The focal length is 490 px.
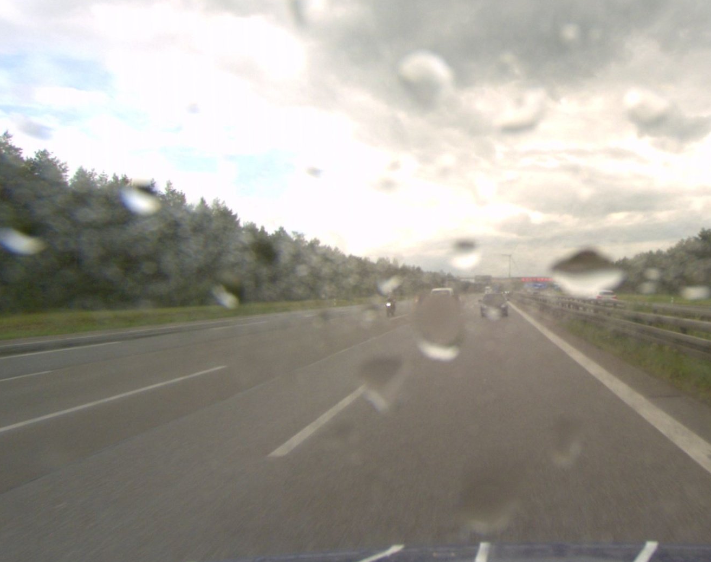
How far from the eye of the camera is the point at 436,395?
7715 millimetres

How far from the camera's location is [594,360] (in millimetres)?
9598

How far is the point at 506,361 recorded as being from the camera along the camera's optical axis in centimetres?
997

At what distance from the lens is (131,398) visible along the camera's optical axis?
31.0 ft

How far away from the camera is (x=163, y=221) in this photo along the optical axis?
5741 cm

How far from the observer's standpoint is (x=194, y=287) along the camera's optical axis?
61470 mm

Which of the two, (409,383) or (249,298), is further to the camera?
(249,298)

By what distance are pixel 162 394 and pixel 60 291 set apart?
167 ft

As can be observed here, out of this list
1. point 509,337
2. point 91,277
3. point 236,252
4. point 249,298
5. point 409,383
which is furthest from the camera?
point 249,298

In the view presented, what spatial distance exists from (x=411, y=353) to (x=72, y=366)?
834 cm

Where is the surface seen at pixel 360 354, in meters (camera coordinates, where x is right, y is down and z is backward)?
(0.31, 1.98, -13.59)

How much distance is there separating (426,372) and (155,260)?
2026 inches

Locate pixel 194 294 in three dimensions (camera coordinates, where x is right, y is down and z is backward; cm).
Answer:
(-1645, 166, -6158)

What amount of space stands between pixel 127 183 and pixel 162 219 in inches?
356

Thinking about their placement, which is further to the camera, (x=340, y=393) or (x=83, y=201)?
(x=83, y=201)

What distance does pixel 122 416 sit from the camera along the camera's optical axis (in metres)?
7.98

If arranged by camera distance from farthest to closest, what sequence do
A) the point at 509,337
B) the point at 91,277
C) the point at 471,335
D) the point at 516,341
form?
the point at 91,277, the point at 471,335, the point at 509,337, the point at 516,341

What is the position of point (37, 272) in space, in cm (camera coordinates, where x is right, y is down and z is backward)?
(-2426, -48, -4831)

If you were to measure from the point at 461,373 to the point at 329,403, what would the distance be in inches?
124

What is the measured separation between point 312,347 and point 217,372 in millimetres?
4199

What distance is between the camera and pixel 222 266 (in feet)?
217

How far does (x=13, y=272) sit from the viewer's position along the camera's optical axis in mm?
45222

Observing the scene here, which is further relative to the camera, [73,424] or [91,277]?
[91,277]
